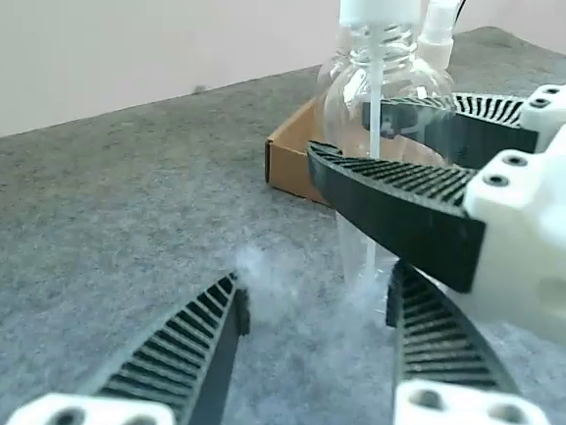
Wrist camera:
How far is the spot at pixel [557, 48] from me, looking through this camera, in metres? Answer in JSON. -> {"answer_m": 0.769}
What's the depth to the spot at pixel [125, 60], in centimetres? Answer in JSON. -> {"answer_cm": 42.1}
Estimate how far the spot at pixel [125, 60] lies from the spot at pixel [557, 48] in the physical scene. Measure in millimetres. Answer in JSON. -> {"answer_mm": 727}
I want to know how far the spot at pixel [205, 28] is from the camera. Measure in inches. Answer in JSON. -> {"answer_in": 17.6}
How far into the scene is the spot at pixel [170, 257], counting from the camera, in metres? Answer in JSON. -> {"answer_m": 0.288}
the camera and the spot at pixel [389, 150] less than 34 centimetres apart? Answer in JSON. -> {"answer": true}
